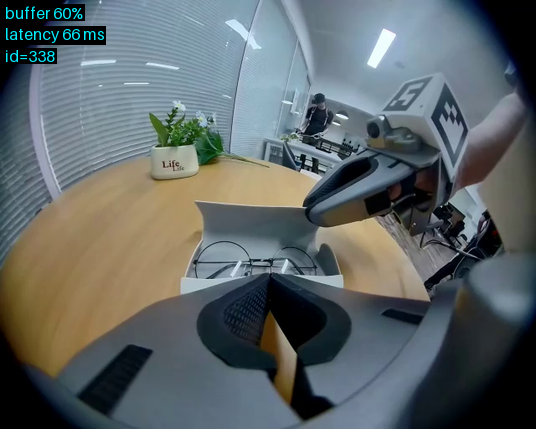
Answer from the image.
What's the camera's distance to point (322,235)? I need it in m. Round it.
0.2 m
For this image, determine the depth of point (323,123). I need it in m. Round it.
2.0 m
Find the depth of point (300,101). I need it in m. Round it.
2.2 m
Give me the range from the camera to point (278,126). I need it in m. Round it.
1.8 m
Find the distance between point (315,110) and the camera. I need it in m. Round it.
1.9 m
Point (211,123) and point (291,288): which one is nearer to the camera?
point (291,288)
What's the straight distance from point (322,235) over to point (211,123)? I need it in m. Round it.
0.4 m
